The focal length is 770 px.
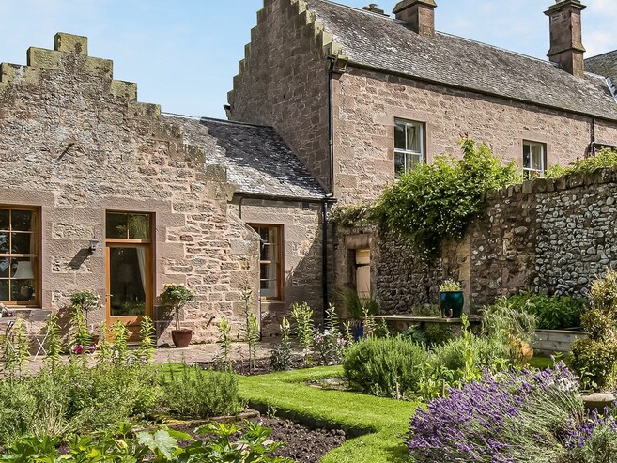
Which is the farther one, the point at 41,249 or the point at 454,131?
the point at 454,131

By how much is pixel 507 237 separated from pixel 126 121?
741 centimetres

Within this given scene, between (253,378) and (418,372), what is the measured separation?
257 cm

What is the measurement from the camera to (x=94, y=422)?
700 centimetres

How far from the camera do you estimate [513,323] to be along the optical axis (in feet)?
37.5

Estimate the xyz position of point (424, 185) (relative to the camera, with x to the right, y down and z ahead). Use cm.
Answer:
(232, -93, 1541)

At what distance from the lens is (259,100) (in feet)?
65.7

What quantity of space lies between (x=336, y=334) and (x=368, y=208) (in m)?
4.18

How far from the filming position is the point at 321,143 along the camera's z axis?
17.6 m

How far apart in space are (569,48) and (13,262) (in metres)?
17.9

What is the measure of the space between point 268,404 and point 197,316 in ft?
21.6

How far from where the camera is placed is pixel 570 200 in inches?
527

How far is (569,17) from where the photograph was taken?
927 inches

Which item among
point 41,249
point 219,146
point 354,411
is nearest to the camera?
point 354,411

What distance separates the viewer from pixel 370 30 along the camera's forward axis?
1920 cm

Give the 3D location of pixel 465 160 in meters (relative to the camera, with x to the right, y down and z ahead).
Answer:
(3.15, -1.44, 15.36)

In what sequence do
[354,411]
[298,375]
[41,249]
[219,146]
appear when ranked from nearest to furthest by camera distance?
[354,411] → [298,375] → [41,249] → [219,146]

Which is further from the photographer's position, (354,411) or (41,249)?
(41,249)

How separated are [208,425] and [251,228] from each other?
10.1 metres

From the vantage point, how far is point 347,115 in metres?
17.6

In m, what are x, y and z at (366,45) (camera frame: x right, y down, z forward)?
(1.41, -4.51, 18.38)

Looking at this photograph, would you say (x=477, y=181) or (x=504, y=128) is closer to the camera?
(x=477, y=181)

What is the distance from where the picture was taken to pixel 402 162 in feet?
61.5
